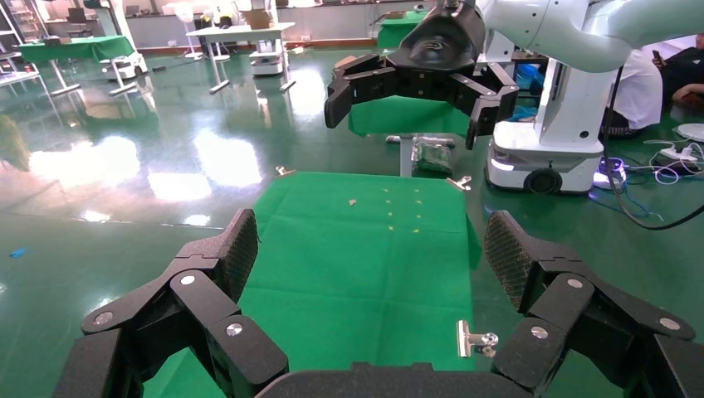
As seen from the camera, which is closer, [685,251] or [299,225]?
[299,225]

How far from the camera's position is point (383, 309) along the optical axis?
696mm

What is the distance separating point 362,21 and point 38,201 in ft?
17.375

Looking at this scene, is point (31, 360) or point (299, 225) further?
point (31, 360)

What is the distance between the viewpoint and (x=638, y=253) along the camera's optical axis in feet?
5.485

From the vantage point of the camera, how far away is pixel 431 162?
2.450m

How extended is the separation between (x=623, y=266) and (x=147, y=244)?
94.23 inches

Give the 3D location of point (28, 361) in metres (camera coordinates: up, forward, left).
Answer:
(-0.616, 1.391, 1.256)

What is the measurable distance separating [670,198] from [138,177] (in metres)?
3.432

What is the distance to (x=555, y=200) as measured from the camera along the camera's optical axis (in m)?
2.059

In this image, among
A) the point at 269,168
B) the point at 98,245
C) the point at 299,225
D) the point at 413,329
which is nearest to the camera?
the point at 413,329

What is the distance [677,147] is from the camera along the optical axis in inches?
96.74

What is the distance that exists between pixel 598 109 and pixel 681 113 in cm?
205.4

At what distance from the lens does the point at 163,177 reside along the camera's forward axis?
8.748 feet

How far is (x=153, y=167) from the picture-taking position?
2801 mm

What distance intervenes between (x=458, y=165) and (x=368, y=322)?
6.677 ft

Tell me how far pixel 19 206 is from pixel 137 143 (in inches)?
41.25

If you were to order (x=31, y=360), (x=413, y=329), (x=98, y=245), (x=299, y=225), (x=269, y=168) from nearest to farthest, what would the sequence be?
(x=413, y=329) < (x=299, y=225) < (x=31, y=360) < (x=98, y=245) < (x=269, y=168)

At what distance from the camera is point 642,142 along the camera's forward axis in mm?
2618

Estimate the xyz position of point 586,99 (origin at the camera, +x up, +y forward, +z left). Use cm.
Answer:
(51.5, 176.5, -115.2)

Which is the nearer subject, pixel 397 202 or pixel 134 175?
pixel 397 202

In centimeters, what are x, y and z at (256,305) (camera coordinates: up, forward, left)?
(-20.0, 70.4, 18.7)

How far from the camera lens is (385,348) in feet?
2.039
